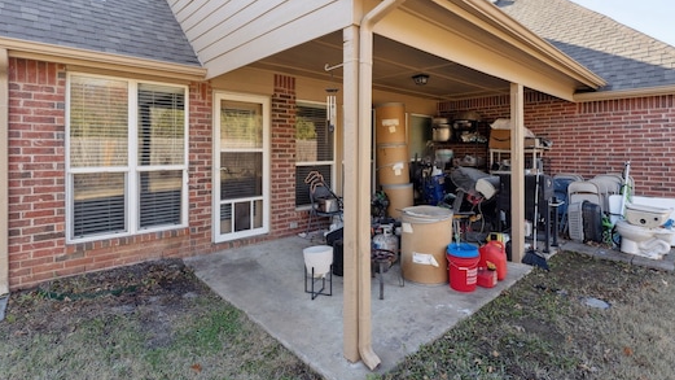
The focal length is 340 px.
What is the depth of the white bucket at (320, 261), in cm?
325.4
